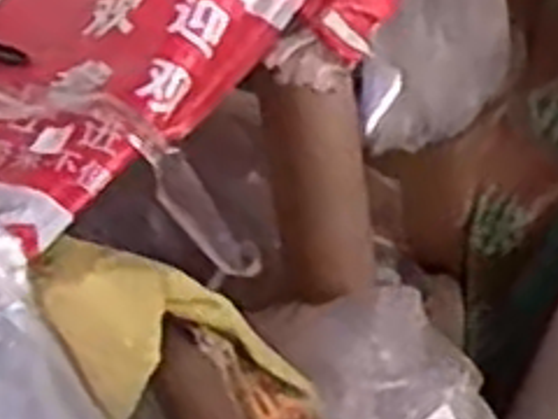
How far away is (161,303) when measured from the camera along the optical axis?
0.73 metres

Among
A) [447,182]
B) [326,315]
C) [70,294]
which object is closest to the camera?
[70,294]

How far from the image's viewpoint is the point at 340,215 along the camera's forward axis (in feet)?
3.67

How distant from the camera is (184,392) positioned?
0.80m

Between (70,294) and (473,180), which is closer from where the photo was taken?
(70,294)

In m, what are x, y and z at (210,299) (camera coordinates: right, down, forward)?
(-0.038, 0.050, 0.756)

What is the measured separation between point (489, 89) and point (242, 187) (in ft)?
0.83

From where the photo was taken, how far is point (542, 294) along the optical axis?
126.0cm

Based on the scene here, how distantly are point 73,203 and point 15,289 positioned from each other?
0.06 meters

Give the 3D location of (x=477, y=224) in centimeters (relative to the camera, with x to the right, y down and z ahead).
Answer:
(18.5, 1.4, 124.7)

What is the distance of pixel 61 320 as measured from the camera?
0.71 m

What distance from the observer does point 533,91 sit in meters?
1.24

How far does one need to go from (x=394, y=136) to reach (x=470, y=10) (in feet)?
0.45

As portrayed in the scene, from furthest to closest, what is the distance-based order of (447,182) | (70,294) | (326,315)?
(447,182)
(326,315)
(70,294)

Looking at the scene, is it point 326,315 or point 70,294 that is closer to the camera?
point 70,294

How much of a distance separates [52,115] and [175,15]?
118mm

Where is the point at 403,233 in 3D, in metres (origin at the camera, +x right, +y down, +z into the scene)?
(0.115, 0.022, 1.241)

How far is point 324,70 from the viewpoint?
0.94 m

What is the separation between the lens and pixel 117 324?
0.73 metres

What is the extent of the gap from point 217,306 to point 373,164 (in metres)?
0.45

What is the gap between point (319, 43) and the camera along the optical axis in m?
0.93

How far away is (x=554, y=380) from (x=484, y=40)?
1.087ft

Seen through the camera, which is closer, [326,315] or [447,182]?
[326,315]
